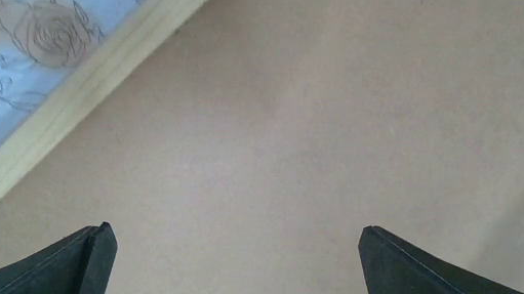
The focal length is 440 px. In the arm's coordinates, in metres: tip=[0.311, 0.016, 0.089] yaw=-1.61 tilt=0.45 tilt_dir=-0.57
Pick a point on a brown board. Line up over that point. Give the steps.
Brown board: pixel (412, 83)
Where the gripper would land: (200, 146)
Gap right in the image ~ 0.110 m
Gap up in the image ~ 0.023 m
Image right, in the arm's axes = (cos(yaw), sin(yaw)) = (cos(-1.61), sin(-1.61)) = (-0.039, -0.999)
Image up, in the arm's axes = (-sin(yaw), cos(yaw)) = (0.999, -0.039)
Move = gap right * image right + gap up * image up = 0.110 * (-0.039, -0.999) + 0.023 * (0.999, -0.039) = (0.019, -0.111) m
Target = tip + move = (0.311, 0.016) + (0.019, -0.111) = (0.330, -0.095) m
Distance to move = sqrt(0.019**2 + (-0.111)**2) = 0.113 m
Lined up before the move (within 0.02 m)? 0.113 >= 0.02, so no
